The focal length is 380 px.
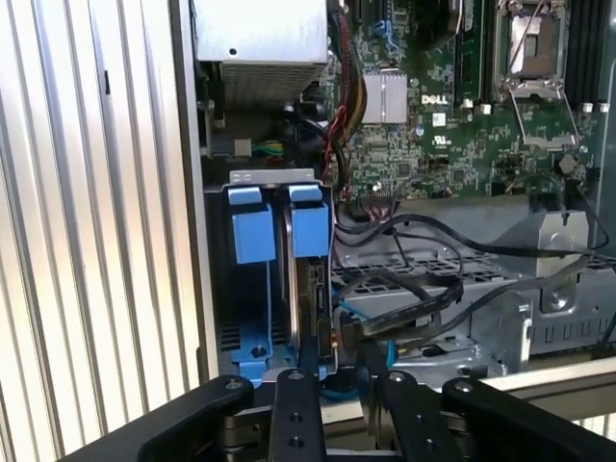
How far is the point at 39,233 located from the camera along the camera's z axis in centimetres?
31.6

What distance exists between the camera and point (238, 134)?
12.54 inches

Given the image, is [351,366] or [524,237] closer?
[351,366]

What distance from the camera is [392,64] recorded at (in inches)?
13.18

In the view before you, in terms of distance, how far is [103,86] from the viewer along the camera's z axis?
0.32 m

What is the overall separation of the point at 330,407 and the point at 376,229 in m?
0.17

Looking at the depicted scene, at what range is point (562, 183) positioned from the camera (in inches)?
15.43

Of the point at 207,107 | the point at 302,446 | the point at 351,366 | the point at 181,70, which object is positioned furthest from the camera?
the point at 351,366

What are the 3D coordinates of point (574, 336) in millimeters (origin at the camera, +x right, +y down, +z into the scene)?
(231, 87, 326)

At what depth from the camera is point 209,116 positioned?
203 millimetres

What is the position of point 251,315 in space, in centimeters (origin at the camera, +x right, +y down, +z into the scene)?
(-4.4, 6.2, 29.9)

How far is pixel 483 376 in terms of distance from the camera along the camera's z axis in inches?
9.46

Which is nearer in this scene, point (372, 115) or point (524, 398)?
point (524, 398)

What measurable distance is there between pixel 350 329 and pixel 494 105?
0.27m

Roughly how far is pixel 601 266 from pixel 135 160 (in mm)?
421

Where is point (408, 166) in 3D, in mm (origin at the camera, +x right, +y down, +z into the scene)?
(94, -64, 354)

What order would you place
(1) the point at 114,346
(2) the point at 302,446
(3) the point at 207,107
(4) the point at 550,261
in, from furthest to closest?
(1) the point at 114,346, (4) the point at 550,261, (3) the point at 207,107, (2) the point at 302,446

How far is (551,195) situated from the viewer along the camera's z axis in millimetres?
395

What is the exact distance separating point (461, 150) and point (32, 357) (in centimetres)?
43.2

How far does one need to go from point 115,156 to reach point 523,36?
388 mm

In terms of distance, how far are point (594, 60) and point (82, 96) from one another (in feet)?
1.57

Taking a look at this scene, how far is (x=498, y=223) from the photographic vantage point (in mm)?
398

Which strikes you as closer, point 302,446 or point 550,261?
point 302,446
